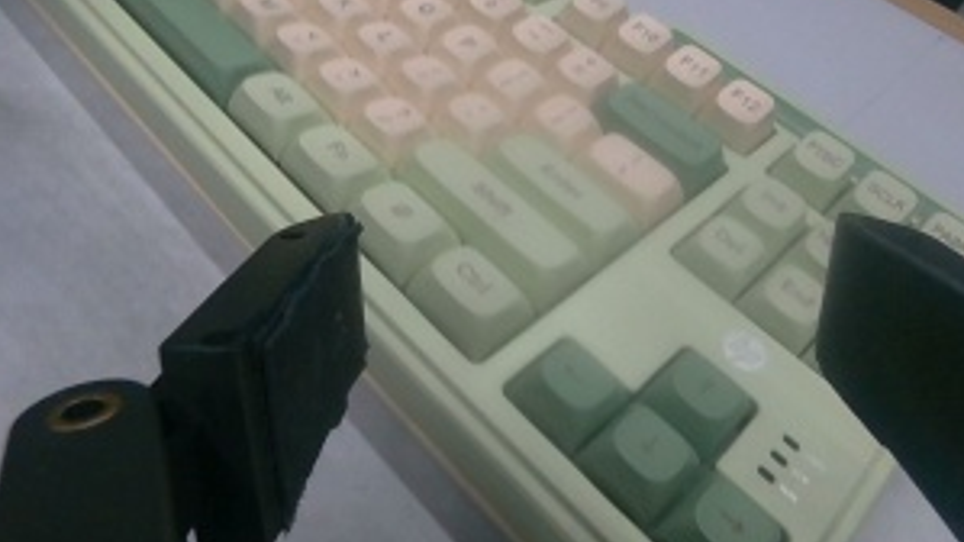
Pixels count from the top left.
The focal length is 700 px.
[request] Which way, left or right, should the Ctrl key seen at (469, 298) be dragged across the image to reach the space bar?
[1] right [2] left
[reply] [2]
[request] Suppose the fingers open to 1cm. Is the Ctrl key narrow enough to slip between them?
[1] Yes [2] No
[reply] [2]
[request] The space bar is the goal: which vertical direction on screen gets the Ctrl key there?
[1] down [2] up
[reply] [2]
